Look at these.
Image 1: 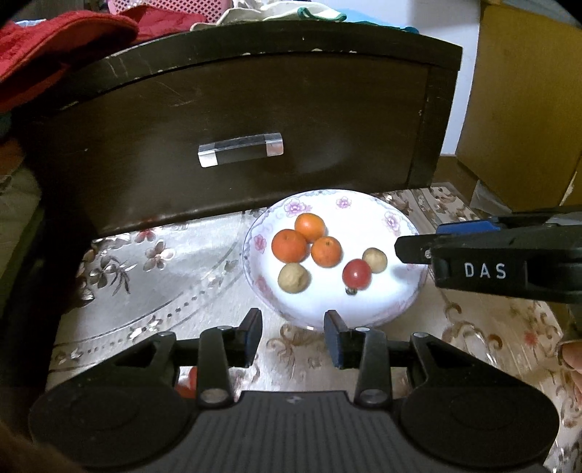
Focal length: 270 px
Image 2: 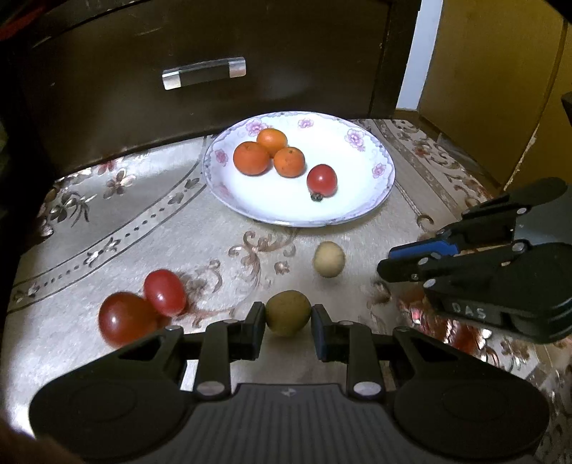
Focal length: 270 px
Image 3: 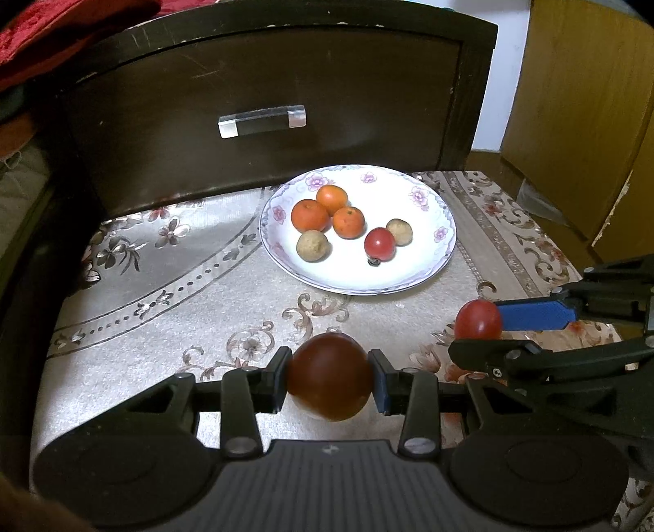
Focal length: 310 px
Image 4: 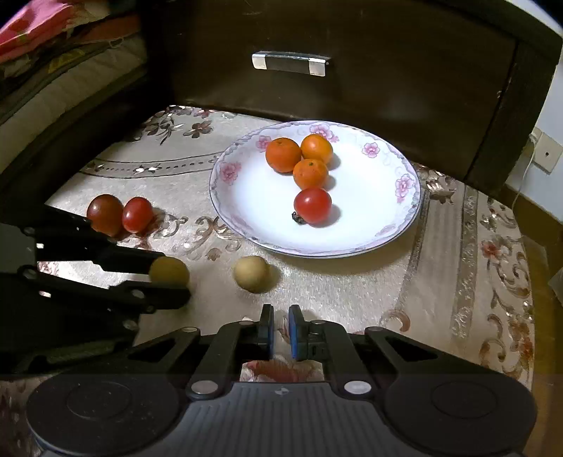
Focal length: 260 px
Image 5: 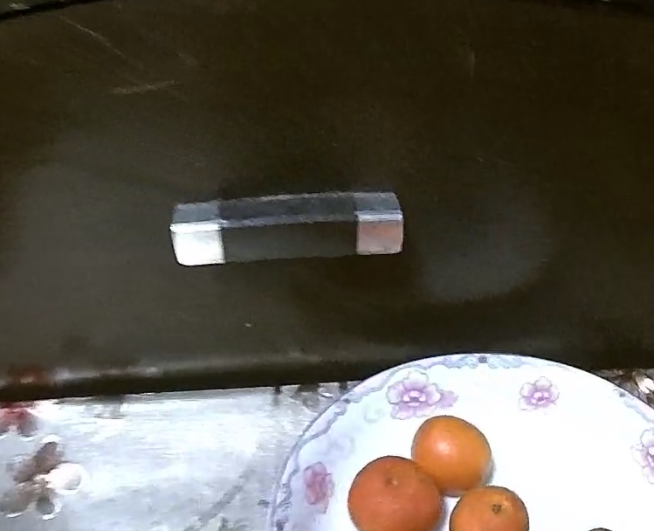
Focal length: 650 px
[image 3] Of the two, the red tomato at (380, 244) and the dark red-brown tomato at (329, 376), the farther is the red tomato.
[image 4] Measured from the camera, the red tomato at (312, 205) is 193 millimeters away.
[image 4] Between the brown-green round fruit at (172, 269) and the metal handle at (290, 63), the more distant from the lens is the metal handle.
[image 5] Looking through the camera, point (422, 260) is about 284 millimeters away.
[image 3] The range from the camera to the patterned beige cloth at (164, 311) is 241 millimeters.
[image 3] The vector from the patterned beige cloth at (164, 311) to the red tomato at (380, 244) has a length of 199 millimeters.
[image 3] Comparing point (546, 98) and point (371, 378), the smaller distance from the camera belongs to point (371, 378).
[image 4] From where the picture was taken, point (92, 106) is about 278 millimeters away.
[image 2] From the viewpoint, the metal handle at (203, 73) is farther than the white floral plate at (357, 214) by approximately 30 millimeters.
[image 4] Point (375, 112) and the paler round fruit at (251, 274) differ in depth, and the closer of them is the paler round fruit at (251, 274).
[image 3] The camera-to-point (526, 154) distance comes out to 687 millimeters.
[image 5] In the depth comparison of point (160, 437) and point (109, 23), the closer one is point (109, 23).
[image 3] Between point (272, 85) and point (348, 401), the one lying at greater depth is point (272, 85).
